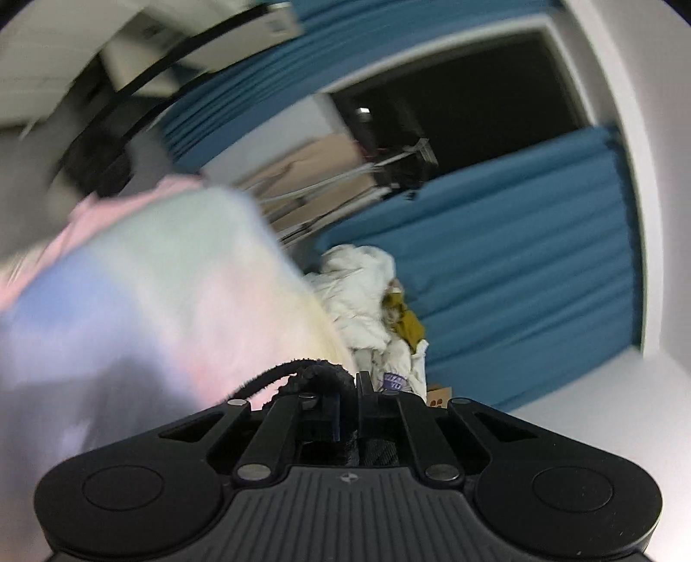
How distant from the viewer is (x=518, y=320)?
1.862m

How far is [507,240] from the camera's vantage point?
1.671 meters

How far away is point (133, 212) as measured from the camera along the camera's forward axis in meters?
0.336

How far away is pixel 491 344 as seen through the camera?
194.7 centimetres

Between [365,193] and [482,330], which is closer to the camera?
[365,193]

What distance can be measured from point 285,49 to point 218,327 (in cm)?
157.2

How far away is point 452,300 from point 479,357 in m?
0.463

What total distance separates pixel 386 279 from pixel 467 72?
129.3 centimetres

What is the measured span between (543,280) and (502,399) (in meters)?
0.954

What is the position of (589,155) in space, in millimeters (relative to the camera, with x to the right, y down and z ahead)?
(1440, -871, 1396)

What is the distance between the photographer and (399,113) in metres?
1.553

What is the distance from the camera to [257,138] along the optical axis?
1.559 m

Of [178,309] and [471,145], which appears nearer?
[178,309]

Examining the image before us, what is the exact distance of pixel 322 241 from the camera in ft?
5.513

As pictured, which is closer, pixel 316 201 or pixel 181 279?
pixel 181 279

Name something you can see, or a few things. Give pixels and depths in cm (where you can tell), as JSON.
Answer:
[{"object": "pastel bed sheet", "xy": [142, 276], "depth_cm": 30.8}, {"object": "waistband", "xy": [315, 376]}, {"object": "black drawstring", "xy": [264, 380]}]

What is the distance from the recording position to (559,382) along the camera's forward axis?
204.3cm

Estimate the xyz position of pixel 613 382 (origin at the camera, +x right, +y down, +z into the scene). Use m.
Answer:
(1.999, 0.626, 1.778)
